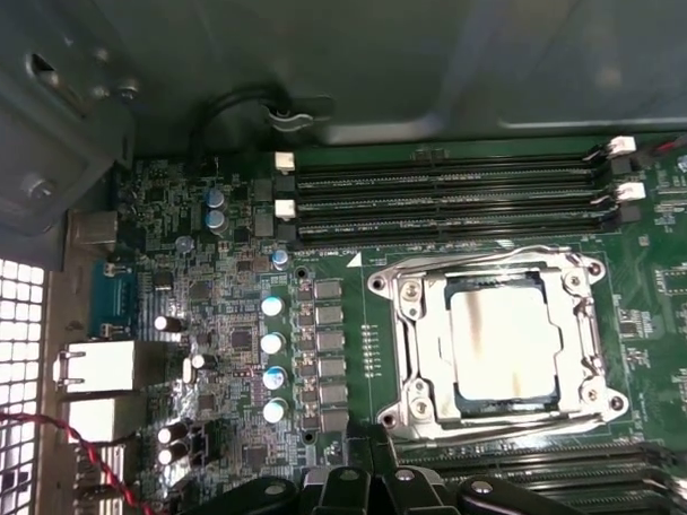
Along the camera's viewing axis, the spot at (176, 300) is 18.8cm out.
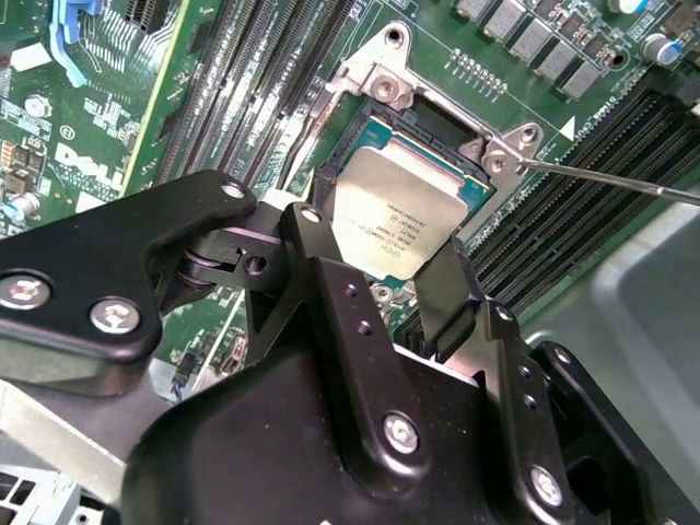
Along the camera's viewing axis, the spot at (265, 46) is 13.3cm out.
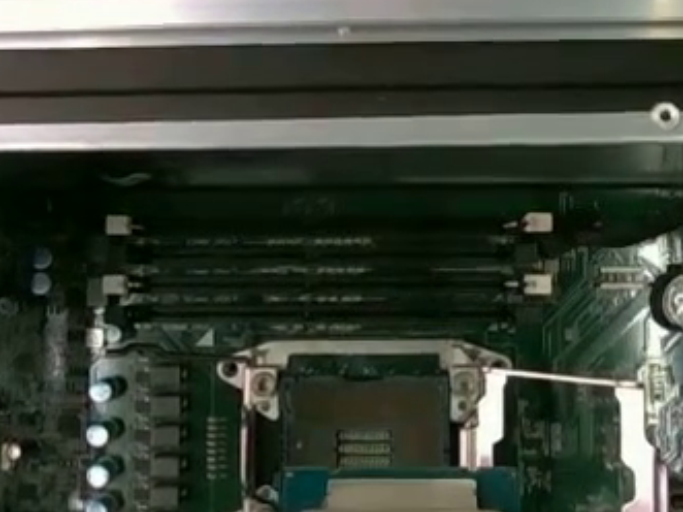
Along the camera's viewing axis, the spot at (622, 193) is 28.7cm out.
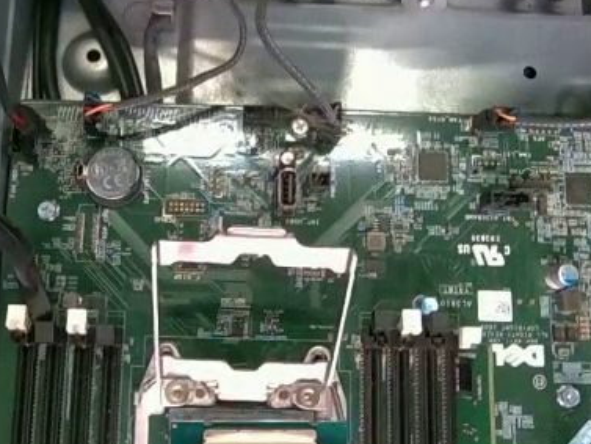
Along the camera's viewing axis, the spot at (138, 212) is 23.0cm out.
